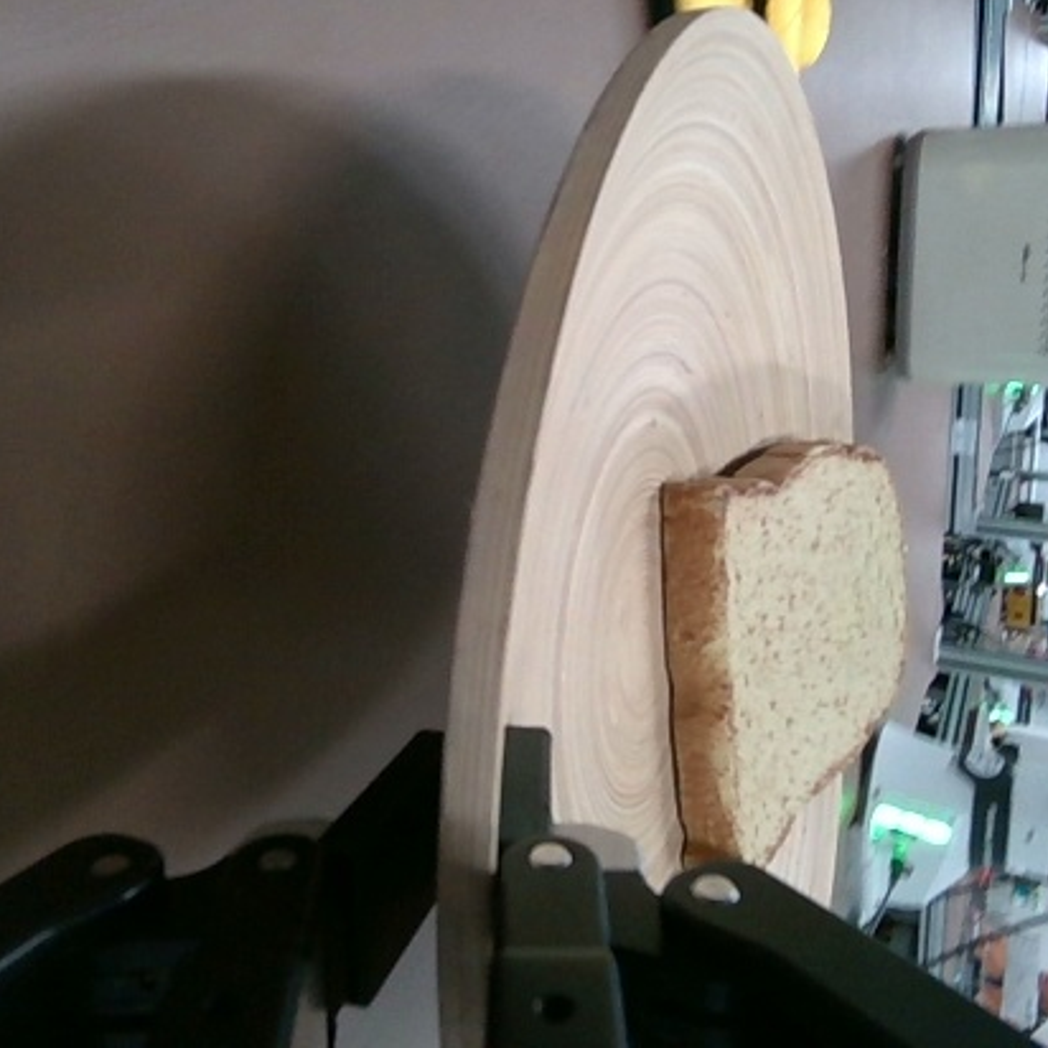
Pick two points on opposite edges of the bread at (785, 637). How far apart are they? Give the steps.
Real size: about 10.1 cm
Edge pixels: (780, 443), (790, 827)
Size in the image = sqrt((790 - 780)^2 + (827 - 443)^2) = 384 px
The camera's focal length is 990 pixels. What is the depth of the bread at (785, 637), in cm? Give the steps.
Depth = focal length * real size / size in the image = 990 * 10.1 / 384 = 26.0 cm
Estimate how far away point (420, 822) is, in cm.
14.1
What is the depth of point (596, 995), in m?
0.088
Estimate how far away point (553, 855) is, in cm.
11.8
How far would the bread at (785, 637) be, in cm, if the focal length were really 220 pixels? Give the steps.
Depth = focal length * real size / size in the image = 220 * 10.1 / 384 = 5.8 cm
